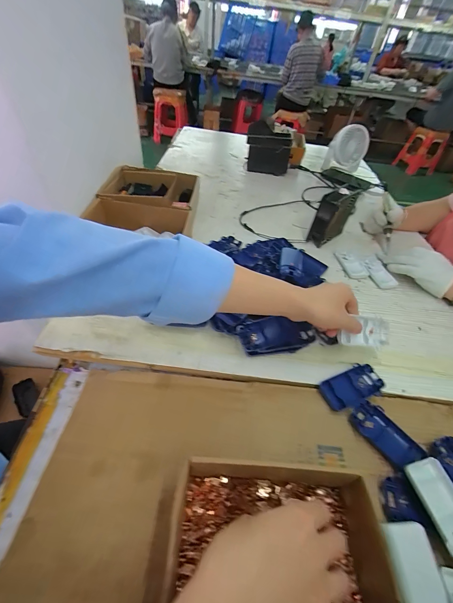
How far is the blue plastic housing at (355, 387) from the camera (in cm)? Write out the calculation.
Edge pixels: (325, 401), (378, 375)
Actual size ~ 8.8 cm
Size in the image = sqrt((378 - 325)**2 + (401 - 375)**2) = 59 px
Focal length ~ 260 px
Depth = focal length * actual size / size in the image = 260 * 8.8 / 59 = 38.8 cm
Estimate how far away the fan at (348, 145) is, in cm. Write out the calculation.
Edge pixels: (360, 124), (344, 171)
Actual size ~ 18.4 cm
Size in the image = sqrt((360 - 344)**2 + (171 - 124)**2) = 50 px
Depth = focal length * actual size / size in the image = 260 * 18.4 / 50 = 95.7 cm
